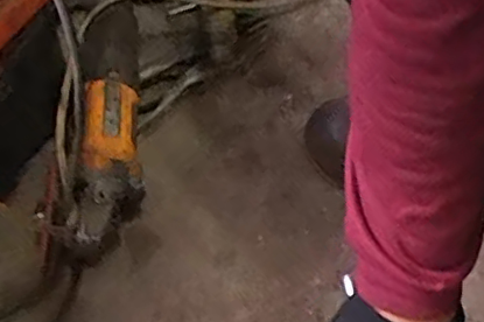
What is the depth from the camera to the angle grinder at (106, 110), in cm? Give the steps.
Edges: (110, 6), (106, 243)
True size across the view ≈ 22.9 cm
Apparent size = sqrt((110 - 106)^2 + (243 - 6)^2) = 237 px
Focal length ≈ 680 px
Depth = focal length * true size / apparent size = 680 * 22.9 / 237 = 65.7 cm
